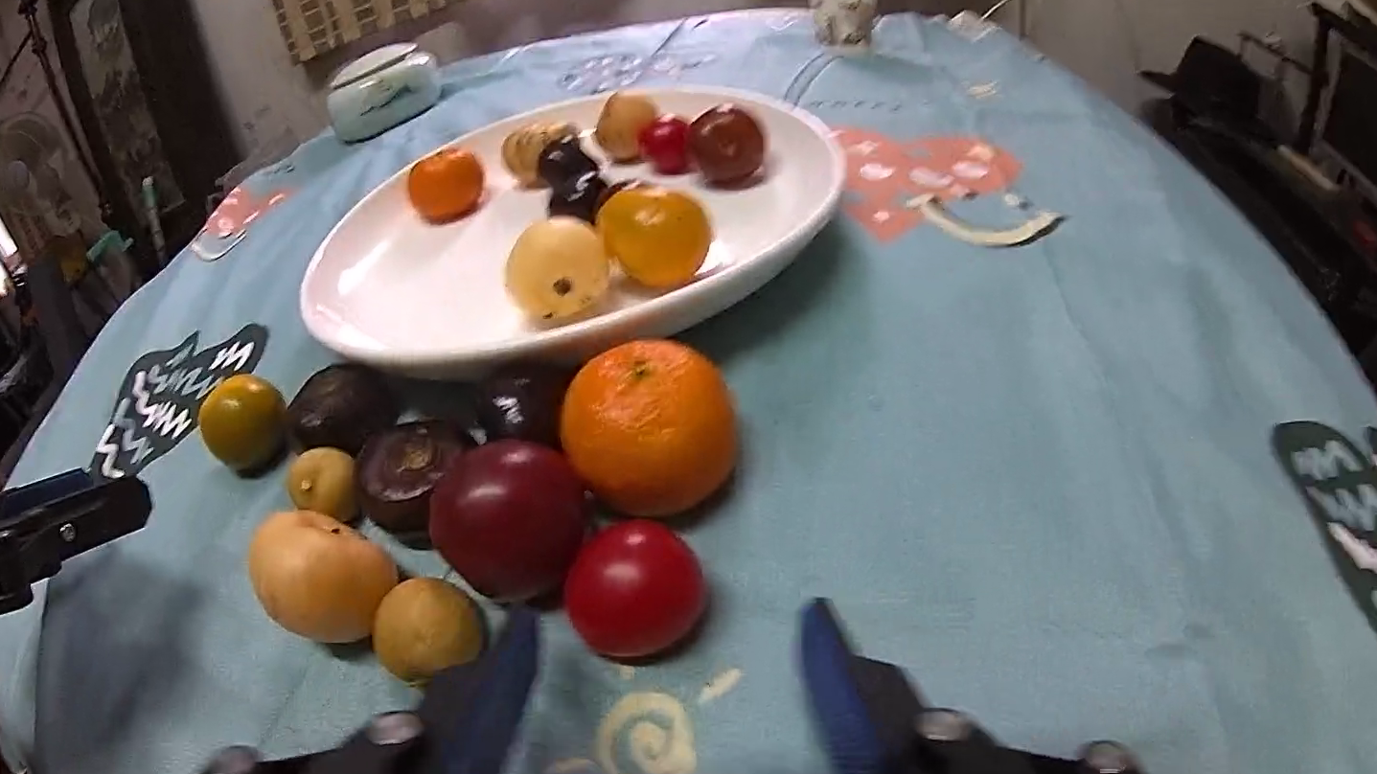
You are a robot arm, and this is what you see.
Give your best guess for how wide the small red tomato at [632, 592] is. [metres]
Approx. 0.031 m

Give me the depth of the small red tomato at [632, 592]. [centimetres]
Approx. 12.3 cm

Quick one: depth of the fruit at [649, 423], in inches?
Approx. 5.5 in

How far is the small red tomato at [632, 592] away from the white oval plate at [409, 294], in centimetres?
Approx. 20.4 cm

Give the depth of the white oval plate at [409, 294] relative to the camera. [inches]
Approx. 9.9 in

